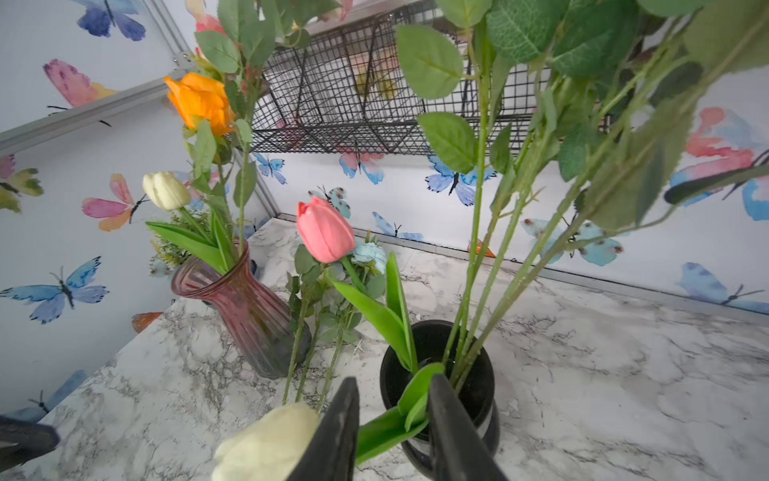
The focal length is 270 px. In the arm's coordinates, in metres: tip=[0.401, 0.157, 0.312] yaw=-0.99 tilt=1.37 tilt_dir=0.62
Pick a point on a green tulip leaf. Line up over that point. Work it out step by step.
Green tulip leaf: at (411, 400)
Where the gripper would land: below the picture
Offset right in the picture ~ 0.000 m
Offset up in the picture ~ 0.027 m
Picture right, in the arm's axes = (cos(yaw), sin(yaw)) = (cos(-0.99), sin(-0.99)) = (0.549, -0.836)
Picture up, in the arm's axes = (-sin(yaw), cos(yaw)) = (0.836, 0.549)
Move = offset right * picture right + offset up * picture up = 0.000 * (0.549, -0.836) + 0.027 * (0.836, 0.549) = (0.023, 0.015) m
Target = tip + move = (0.401, 0.157) + (0.023, 0.015) = (0.424, 0.172) m
Distance to move = sqrt(0.023**2 + 0.015**2) = 0.027 m
Lined up to begin with (within 0.02 m)? 0.027 >= 0.02, so no
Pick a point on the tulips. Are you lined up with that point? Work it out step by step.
Tulips: at (325, 229)
Where the gripper would land: below the picture
Offset right in the picture ~ -0.043 m
Offset up in the picture ~ 0.104 m
Picture right, in the arm's axes = (cos(yaw), sin(yaw)) = (cos(-0.99), sin(-0.99)) = (0.549, -0.836)
Picture up, in the arm's axes = (-sin(yaw), cos(yaw)) = (0.836, 0.549)
Move = offset right * picture right + offset up * picture up = -0.043 * (0.549, -0.836) + 0.104 * (0.836, 0.549) = (0.063, 0.093) m
Target = tip + move = (0.401, 0.157) + (0.063, 0.093) = (0.464, 0.250) m
Distance to move = sqrt(0.063**2 + 0.093**2) = 0.112 m
Lined up (within 0.02 m)? 0.112 >= 0.02, so no
